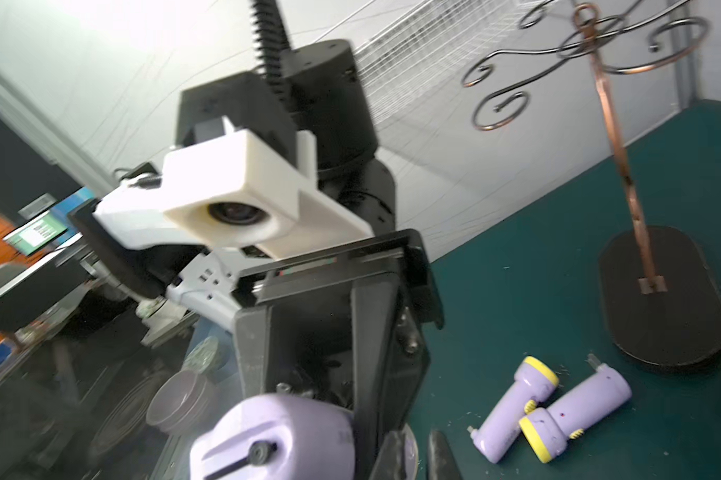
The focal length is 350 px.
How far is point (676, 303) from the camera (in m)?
0.43
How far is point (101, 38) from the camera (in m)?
0.56
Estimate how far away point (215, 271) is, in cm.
40.9
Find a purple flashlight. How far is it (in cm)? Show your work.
Pixel: (504, 421)
Endpoints: (480, 452), (546, 365)
Apparent span = √((546 − 480)² + (452 − 365)²) = 109 px
Actual span ≈ 12.4 cm
Depth = focal length × actual span ÷ apparent span = 350 × 12.4 ÷ 109 = 39.8 cm
